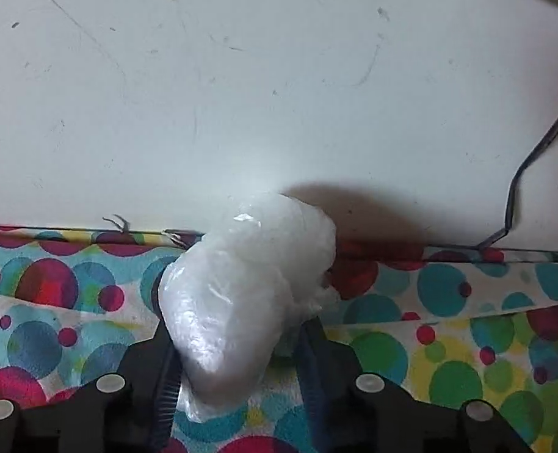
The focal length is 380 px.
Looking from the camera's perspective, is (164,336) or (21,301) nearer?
(164,336)

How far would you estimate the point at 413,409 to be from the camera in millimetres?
70

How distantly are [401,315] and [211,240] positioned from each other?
0.078 meters

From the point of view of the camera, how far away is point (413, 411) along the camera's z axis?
7.0 cm

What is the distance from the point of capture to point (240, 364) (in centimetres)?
9.1

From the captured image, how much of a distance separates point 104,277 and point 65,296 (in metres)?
0.018

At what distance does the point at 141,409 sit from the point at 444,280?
0.123 meters

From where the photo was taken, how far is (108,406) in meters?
0.066

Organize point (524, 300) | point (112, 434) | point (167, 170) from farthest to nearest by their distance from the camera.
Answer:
point (524, 300) → point (167, 170) → point (112, 434)

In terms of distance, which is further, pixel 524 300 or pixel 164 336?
pixel 524 300

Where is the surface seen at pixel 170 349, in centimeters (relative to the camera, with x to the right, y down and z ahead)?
(-2.7, 3.2, 9.1)

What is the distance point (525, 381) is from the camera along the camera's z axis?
0.387 ft

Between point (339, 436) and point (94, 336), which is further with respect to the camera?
point (94, 336)

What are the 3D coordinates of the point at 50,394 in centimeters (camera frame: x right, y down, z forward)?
(-7.7, 5.9, 10.2)

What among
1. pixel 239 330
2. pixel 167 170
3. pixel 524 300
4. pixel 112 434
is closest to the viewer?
pixel 112 434

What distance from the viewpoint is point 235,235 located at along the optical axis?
0.104m

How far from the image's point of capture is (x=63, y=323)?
12.0 centimetres

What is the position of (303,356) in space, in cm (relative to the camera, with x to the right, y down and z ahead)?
(0.7, 3.4, 9.6)

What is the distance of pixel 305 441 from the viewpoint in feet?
0.343

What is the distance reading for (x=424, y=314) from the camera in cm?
13.5

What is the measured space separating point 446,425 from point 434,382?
5.4 centimetres

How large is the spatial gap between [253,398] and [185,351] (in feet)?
0.111

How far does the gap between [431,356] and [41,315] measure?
5.79 inches
